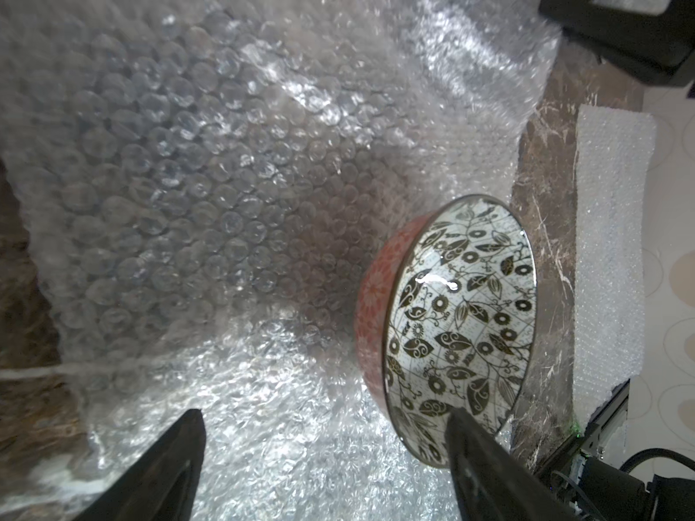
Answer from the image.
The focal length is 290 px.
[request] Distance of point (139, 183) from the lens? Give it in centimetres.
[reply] 10.2 cm
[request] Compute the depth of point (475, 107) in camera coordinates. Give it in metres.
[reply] 0.234 m
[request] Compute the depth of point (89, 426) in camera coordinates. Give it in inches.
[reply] 3.8 in
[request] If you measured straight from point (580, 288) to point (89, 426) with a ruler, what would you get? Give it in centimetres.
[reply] 49.2 cm
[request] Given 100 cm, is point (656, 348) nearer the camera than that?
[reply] Yep
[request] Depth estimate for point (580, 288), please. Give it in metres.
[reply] 0.399 m
